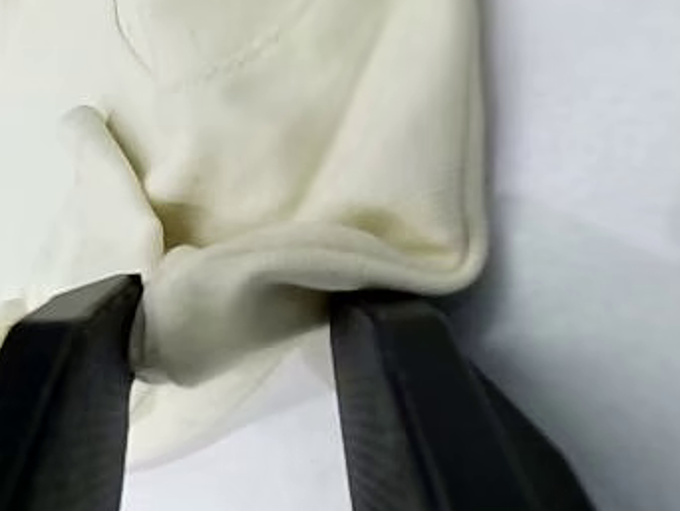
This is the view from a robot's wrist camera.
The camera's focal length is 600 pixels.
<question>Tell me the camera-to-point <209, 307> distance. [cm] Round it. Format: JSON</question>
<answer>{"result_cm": 8}</answer>
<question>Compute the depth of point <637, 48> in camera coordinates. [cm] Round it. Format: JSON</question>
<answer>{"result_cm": 8}</answer>
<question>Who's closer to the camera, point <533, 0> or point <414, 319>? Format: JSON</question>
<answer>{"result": "point <414, 319>"}</answer>
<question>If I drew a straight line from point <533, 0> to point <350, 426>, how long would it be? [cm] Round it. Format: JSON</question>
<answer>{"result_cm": 6}</answer>
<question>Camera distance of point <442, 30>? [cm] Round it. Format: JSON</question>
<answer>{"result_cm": 9}</answer>
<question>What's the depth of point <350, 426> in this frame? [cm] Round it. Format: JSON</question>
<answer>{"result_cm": 7}</answer>
